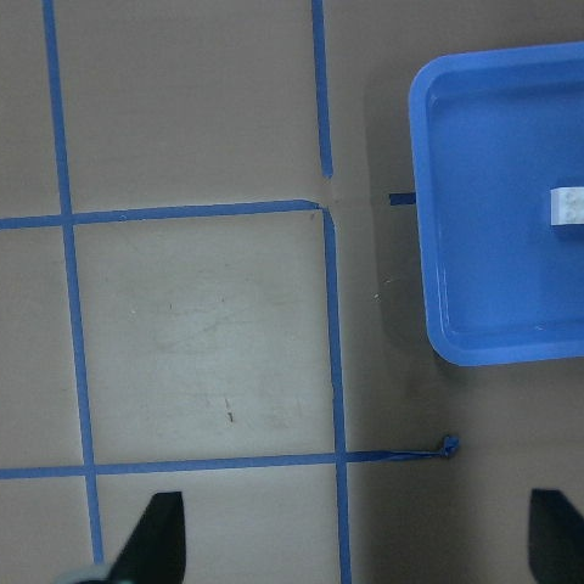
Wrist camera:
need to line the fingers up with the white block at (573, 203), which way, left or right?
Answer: right
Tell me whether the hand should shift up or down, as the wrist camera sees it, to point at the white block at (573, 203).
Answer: up
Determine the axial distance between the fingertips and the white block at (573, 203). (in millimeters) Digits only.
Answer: 343
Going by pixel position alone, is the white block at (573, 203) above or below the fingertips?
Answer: above
